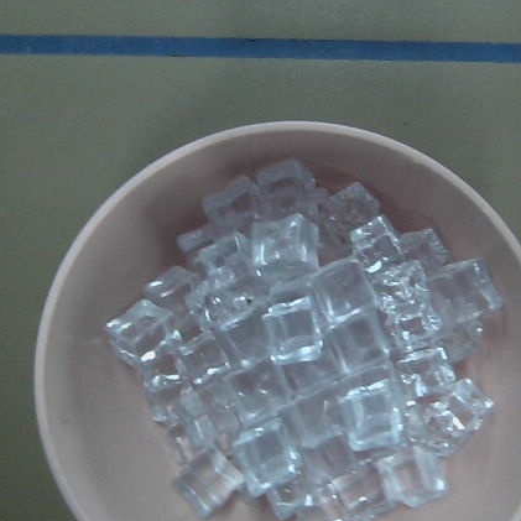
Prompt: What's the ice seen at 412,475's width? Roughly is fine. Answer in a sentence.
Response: Side to side, the width of the ice seen at 412,475 is about 28 mm.

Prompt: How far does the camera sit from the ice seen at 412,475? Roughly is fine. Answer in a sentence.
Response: The camera sees the ice seen at 412,475 at a depth of 270 mm.

